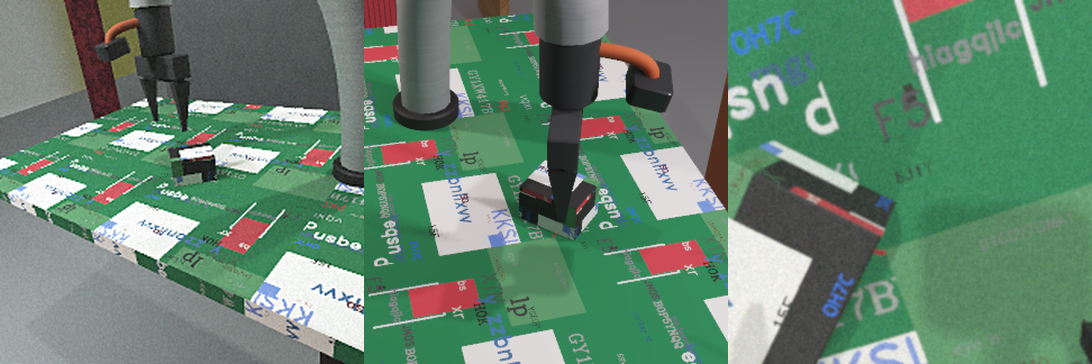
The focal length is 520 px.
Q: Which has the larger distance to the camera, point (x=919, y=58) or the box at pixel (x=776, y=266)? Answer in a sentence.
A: Seen from the camera, of point (x=919, y=58) and the box at pixel (x=776, y=266) the further one is point (x=919, y=58).
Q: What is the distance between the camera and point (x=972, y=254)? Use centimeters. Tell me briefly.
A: The photo places point (x=972, y=254) at a depth of 22.4 cm.
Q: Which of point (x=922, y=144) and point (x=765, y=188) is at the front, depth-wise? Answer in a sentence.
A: For point (x=922, y=144) versus point (x=765, y=188), closer to the camera is point (x=765, y=188).
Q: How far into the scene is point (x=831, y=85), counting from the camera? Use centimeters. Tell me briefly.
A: The camera is separated from point (x=831, y=85) by 21.4 cm.
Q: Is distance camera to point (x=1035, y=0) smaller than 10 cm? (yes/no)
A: no
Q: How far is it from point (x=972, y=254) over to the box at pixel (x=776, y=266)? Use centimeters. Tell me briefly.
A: Straight-line distance, point (x=972, y=254) to the box at pixel (x=776, y=266): 8.6 cm.
